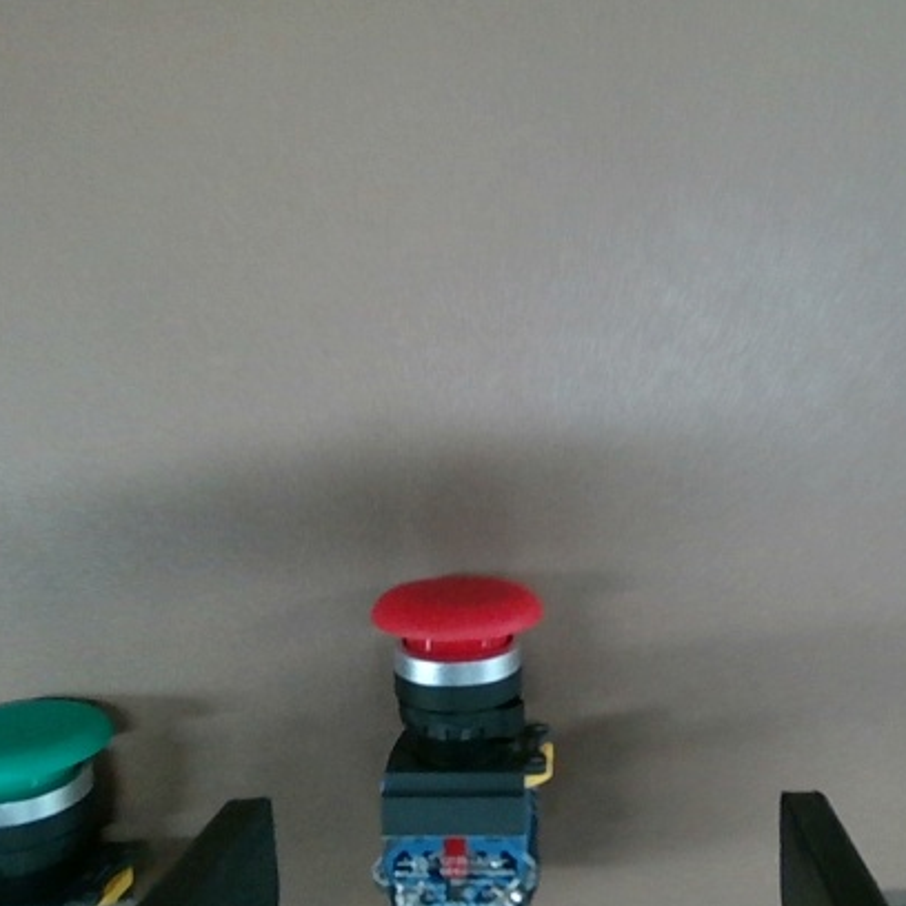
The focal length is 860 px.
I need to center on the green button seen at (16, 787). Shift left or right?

left

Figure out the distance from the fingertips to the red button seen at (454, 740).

41 millimetres

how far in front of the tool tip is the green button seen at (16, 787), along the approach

34 millimetres

